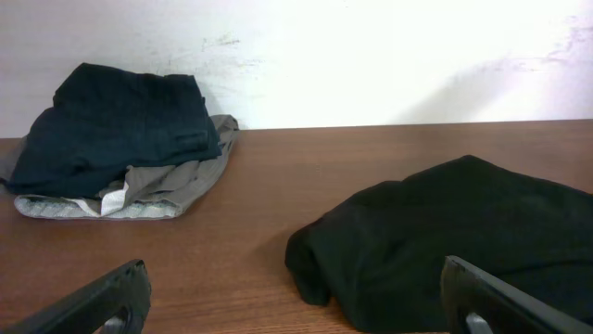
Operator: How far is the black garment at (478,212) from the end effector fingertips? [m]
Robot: around 0.341m
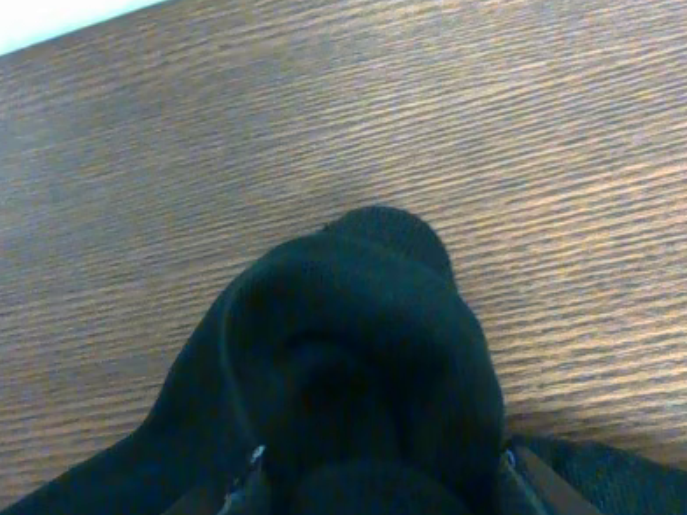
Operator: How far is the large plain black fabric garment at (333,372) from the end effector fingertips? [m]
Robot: around 0.023m
